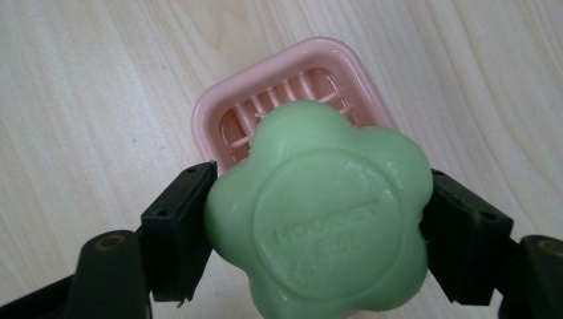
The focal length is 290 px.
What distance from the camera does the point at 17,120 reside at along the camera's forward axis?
0.547ft

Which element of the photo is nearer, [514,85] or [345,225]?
[345,225]

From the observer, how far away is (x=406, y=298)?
7.4 cm

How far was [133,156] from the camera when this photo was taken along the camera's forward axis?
0.166 m

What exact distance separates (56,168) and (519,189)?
0.266 metres

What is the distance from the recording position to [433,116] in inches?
6.45

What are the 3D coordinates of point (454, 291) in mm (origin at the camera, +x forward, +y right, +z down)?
(69, 42, 32)

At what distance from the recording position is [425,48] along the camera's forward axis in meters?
0.164

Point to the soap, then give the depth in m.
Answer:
(319,219), 0.068 m

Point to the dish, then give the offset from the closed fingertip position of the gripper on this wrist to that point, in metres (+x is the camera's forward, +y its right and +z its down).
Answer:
[219, 105], offset (0.023, -0.037, -0.032)

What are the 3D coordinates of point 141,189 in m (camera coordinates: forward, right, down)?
(0.165, -0.080, 0.017)

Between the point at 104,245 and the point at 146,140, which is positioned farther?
the point at 146,140

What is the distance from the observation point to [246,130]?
0.158 m

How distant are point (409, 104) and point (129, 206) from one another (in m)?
0.171

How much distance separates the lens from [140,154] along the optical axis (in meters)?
0.166

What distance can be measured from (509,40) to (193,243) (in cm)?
19.8

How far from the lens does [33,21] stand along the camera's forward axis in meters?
0.168

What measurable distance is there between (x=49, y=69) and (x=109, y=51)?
1.44 inches
